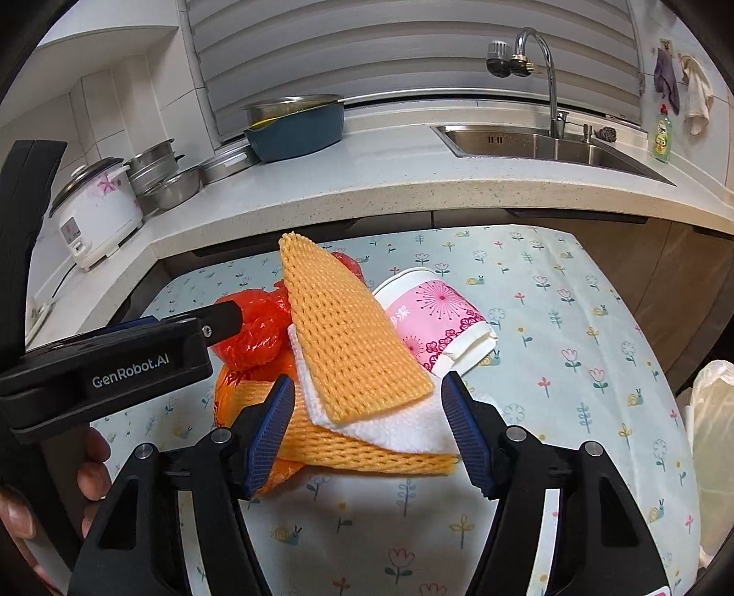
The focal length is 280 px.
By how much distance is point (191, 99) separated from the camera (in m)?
0.647

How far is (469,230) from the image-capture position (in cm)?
34.9

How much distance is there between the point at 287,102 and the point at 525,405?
2.222 feet

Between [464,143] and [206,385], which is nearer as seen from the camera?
[206,385]

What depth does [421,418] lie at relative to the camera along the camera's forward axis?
14.5cm

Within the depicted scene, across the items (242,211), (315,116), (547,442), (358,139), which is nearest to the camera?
(547,442)

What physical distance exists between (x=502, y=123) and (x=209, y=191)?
86.4 cm

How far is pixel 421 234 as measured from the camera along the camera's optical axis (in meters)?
0.359

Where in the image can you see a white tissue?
(395, 427)

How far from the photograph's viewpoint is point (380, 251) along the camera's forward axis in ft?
1.131

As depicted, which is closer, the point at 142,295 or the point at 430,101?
the point at 142,295

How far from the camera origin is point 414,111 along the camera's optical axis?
697 mm

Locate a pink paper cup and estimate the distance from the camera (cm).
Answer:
[441,317], 20.2 cm

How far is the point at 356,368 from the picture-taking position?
0.146 m

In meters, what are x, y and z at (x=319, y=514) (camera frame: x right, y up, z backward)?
(-0.031, -0.129, -0.142)

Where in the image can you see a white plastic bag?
(716, 449)

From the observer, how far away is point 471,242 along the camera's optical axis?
32.7 centimetres

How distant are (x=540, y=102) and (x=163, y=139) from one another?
1.367 m

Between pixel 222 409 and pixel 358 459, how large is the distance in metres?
0.110

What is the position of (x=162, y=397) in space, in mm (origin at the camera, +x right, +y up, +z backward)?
(-218, -94, -232)
